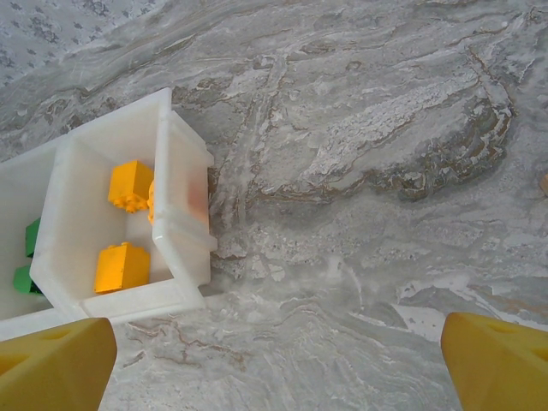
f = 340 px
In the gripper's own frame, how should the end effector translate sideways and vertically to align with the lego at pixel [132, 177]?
14.0 centimeters to the left, 4.2 centimeters down
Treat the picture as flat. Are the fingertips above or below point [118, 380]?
above
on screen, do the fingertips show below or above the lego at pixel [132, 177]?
below
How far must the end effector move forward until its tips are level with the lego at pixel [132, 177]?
about 23.8 centimeters
